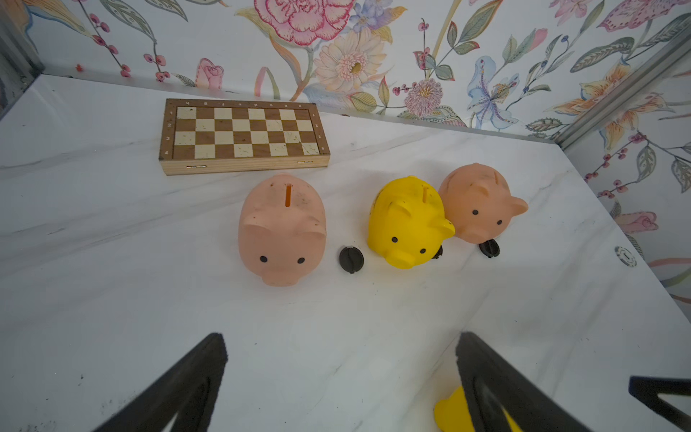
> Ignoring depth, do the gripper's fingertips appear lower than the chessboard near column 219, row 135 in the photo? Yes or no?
yes
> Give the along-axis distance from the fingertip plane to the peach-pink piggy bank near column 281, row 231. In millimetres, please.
137 millimetres
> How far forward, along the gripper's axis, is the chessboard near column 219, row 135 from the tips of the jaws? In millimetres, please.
307 millimetres
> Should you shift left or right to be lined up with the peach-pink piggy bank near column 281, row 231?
left
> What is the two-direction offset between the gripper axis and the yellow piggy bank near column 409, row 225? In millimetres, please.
right: 77 millimetres, down: 54 millimetres
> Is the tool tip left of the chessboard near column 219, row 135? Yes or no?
no
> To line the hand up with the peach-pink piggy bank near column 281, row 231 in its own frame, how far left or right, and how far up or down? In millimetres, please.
left: 58 millimetres, down: 34 millimetres
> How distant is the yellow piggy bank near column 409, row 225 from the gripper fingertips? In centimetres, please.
20.5 centimetres
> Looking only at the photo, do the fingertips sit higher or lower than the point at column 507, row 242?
lower
